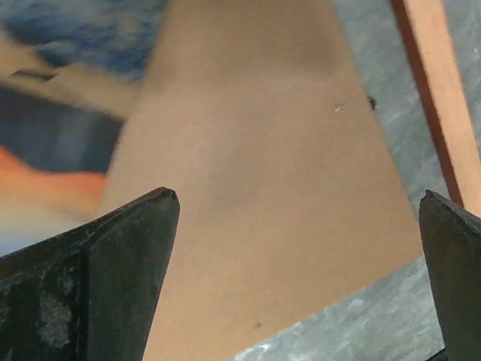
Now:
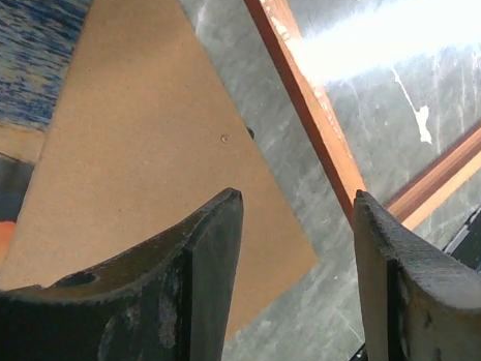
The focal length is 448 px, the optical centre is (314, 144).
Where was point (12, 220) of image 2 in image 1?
[103, 173]
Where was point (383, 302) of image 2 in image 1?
on the gripper
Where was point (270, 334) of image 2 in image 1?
[361, 312]
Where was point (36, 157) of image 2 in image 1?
[128, 111]
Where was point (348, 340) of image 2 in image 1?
hidden
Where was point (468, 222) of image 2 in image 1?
out of view
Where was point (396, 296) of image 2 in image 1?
on the gripper
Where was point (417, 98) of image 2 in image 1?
out of view
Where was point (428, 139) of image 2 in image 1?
out of view
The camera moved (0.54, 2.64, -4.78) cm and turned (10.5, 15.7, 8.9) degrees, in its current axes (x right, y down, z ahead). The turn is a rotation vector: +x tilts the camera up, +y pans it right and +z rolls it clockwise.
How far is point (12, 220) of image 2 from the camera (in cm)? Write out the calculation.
Same point in image 1: (103, 173)
Lens distortion: small
With the camera's turn undone = (103, 173) rotated by (-10.5, -15.7, -8.9) degrees = (-71, 324)
Disparity in y = 324 - 220 = 104 px
Pixels from centre = 324 - 144 = 180 px
Depth = (focal length * move down - pixels from centre * move ahead) / disparity = (448 * 2.64 - 180 * (-4.78)) / 104 = (1182.72 - (-860.4)) / 104 = 2043.12 / 104 = 19.6 cm
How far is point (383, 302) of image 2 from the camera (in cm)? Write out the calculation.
Same point in image 1: it moves with the camera, so can't triangulate
Depth by eye: about 9.2 cm
